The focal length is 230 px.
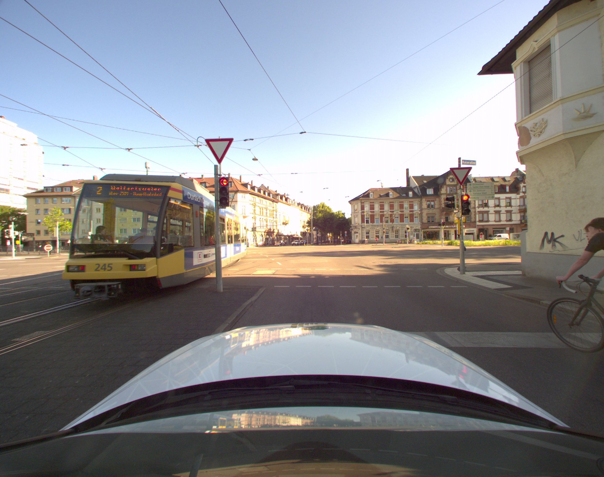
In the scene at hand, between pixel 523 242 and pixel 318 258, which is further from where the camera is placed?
pixel 318 258

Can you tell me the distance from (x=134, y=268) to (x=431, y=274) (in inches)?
381

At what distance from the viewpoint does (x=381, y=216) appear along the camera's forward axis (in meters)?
57.4

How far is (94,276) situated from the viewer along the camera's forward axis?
14.8 ft

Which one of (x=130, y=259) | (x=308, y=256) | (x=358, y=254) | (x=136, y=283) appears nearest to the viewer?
(x=130, y=259)

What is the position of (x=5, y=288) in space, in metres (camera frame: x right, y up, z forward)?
(-9.78, -1.66, 7.34)

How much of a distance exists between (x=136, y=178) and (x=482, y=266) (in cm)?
1365

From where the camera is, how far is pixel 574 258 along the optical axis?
290 centimetres

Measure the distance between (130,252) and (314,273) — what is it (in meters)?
6.23

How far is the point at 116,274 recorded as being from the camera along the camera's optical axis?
4.59 meters

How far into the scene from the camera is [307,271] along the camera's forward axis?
32.8 ft

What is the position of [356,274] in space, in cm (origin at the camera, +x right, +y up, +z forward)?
(203, -152, 917)

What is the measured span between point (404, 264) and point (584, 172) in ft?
23.8

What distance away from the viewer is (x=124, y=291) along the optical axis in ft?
17.1

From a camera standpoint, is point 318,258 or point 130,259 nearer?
point 130,259

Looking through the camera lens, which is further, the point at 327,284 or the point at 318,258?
the point at 318,258

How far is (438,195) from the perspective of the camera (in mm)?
57045

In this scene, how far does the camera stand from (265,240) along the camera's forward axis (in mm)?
67920

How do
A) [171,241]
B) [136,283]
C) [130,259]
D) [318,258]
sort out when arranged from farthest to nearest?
[318,258] → [171,241] → [136,283] → [130,259]

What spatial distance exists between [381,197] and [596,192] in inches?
2116

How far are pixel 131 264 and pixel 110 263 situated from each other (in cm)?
37

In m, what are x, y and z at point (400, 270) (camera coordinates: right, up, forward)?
(4.18, -1.47, 10.07)

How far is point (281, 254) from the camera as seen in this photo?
20367mm
